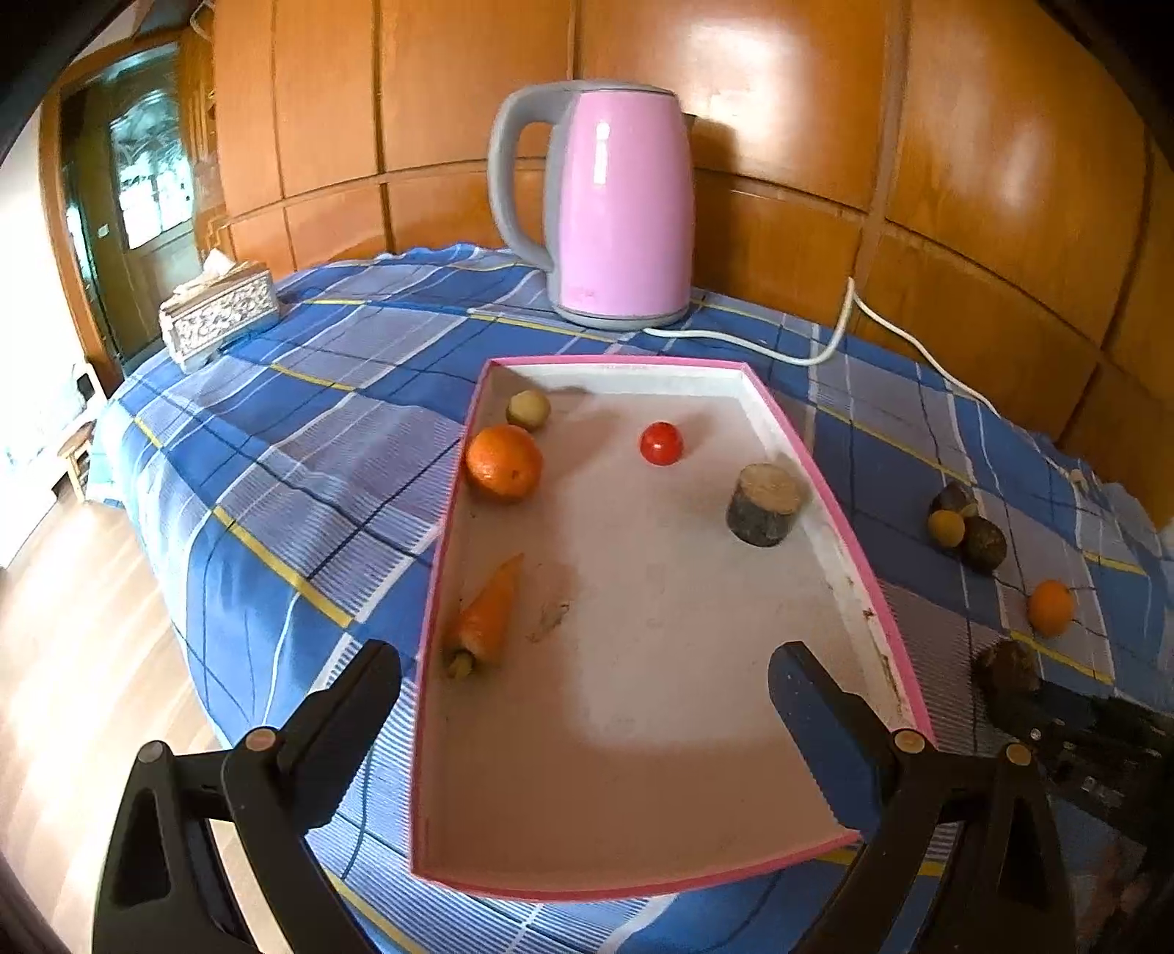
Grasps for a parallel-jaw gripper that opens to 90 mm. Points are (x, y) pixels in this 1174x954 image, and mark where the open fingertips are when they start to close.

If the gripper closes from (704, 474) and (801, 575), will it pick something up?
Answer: Yes

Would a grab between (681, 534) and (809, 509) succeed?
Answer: No

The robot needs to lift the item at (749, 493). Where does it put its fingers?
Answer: [[723, 489], [801, 542]]

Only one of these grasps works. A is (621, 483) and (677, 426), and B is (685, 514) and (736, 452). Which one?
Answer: A

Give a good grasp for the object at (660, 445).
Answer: [[610, 452], [707, 454]]

